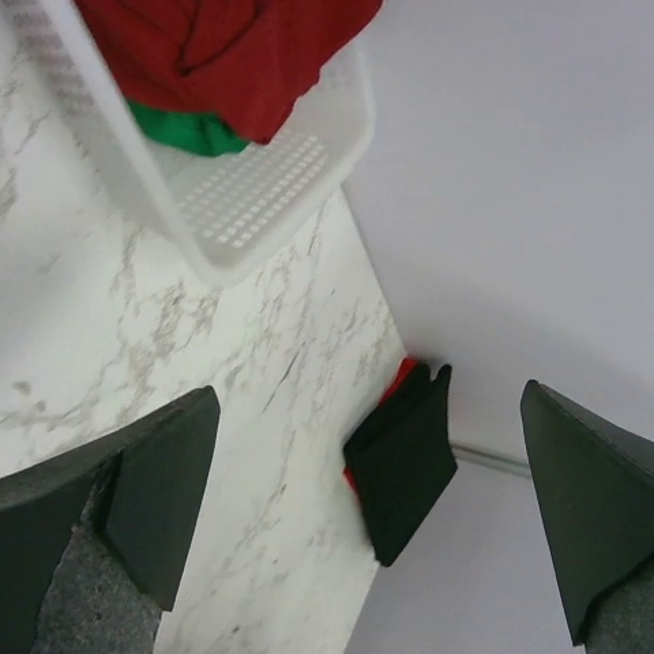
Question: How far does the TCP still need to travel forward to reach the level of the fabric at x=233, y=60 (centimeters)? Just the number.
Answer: 28.4

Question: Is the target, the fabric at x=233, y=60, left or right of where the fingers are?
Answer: left

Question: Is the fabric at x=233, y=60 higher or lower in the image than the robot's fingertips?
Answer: higher

